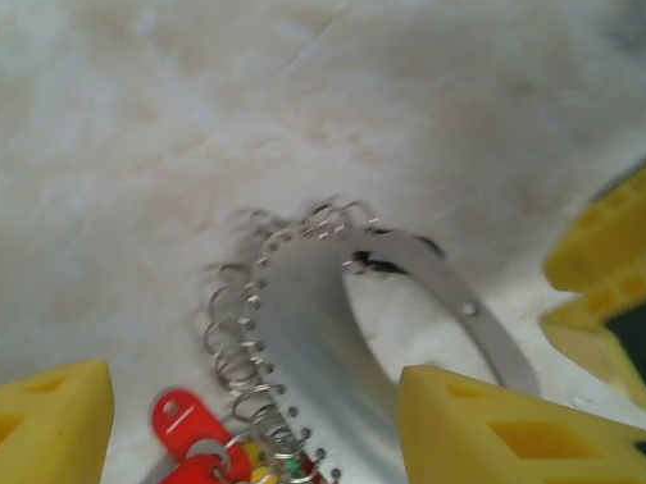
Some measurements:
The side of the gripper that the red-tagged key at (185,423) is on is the left.
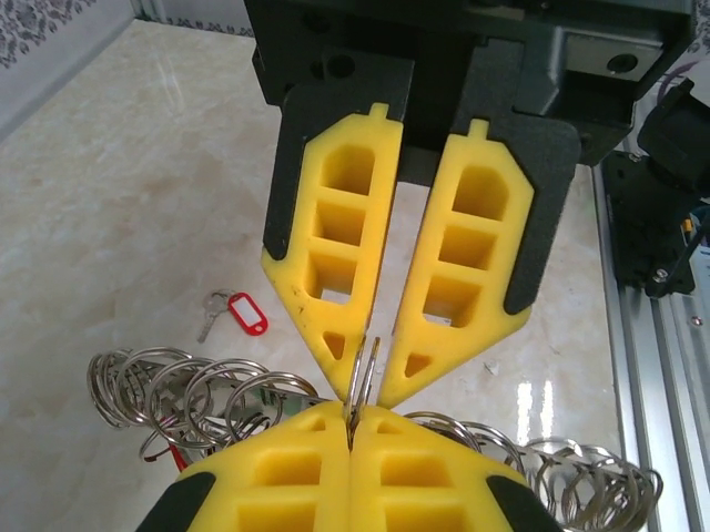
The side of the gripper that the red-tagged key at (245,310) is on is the left.
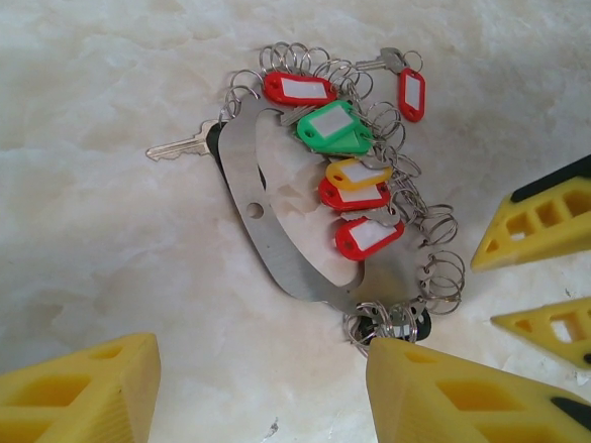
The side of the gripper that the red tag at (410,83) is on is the right.
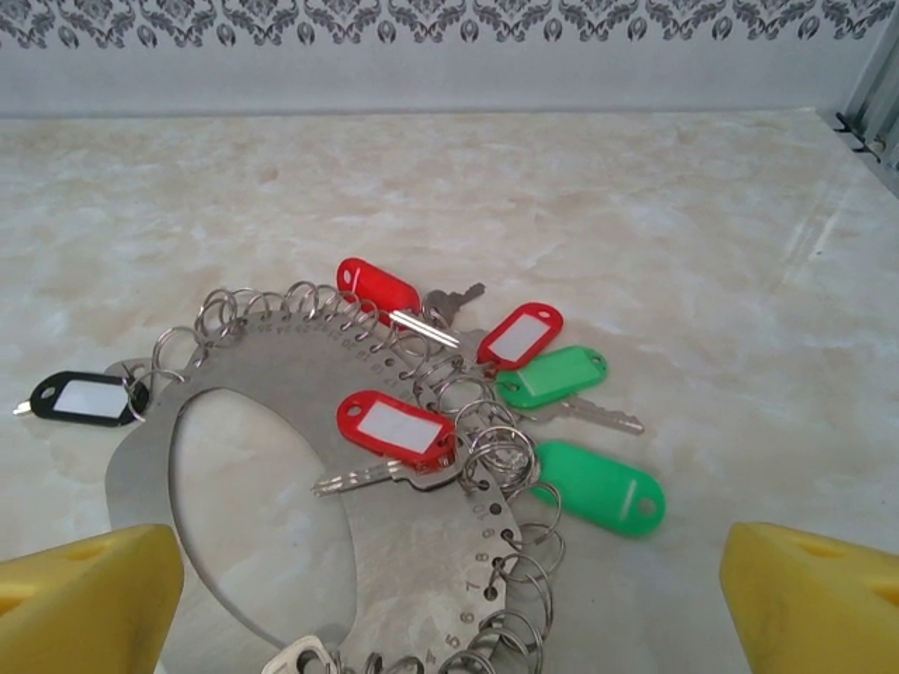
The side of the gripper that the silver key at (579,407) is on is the right.
